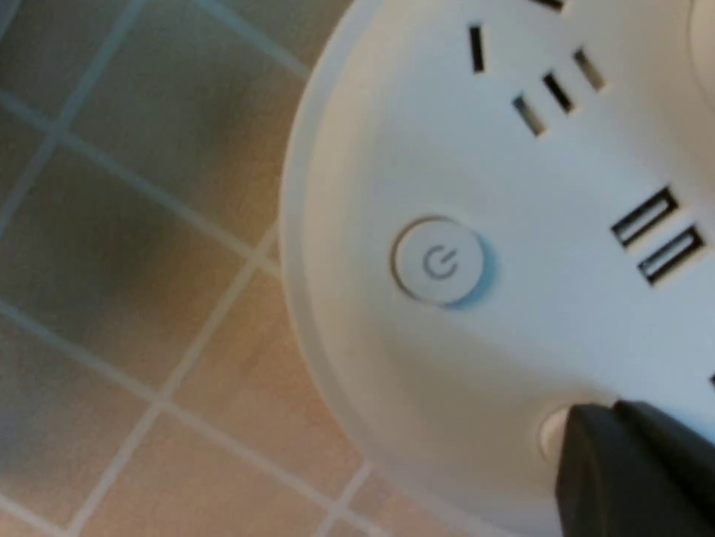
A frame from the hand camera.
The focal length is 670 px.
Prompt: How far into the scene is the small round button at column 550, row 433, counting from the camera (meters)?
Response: 0.120 meters.

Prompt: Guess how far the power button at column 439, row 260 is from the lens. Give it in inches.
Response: 4.4 inches.

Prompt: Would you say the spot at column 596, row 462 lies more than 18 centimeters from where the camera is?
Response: No.

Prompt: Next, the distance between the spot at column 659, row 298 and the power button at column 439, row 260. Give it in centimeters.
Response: 4.0 centimeters.

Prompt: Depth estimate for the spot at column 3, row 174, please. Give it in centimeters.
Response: 13.7 centimeters.

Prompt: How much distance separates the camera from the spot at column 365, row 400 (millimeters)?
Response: 120 millimeters.

